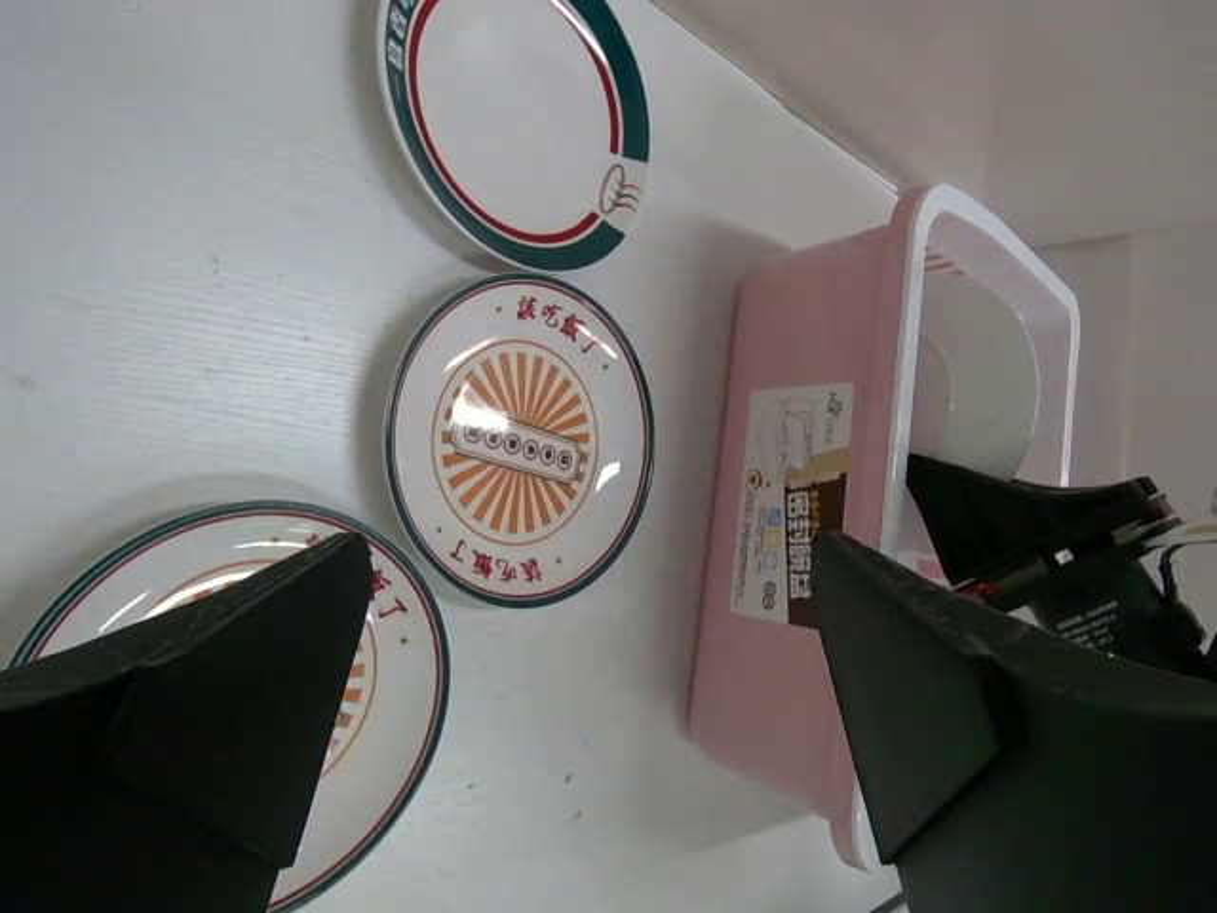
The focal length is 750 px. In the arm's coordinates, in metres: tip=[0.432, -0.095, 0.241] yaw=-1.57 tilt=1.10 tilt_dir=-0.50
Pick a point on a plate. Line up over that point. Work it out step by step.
Plate: pixel (514, 99)
Going straight down, the gripper lands at: (246, 514)
Error right in the image ≈ 0.134 m
Error up in the image ≈ 0.216 m
Image right, in the arm's axes = (cos(yaw), sin(yaw)) = (cos(-1.57), sin(-1.57)) = (0.001, -1.000)
Image up, in the arm's axes = (-sin(yaw), cos(yaw)) = (1.000, 0.001)
Move = error right × image right + error up × image up = 0.134 × (0.001, -1.000) + 0.216 × (1.000, 0.001) = (0.216, -0.134) m
Target = tip + move = (0.432, -0.095) + (0.216, -0.134) = (0.648, -0.229) m
Distance to move = √(0.216² + (-0.134)²) = 0.254 m
Lined up to begin with (within 0.02 m)? 0.254 ≥ 0.02, so no
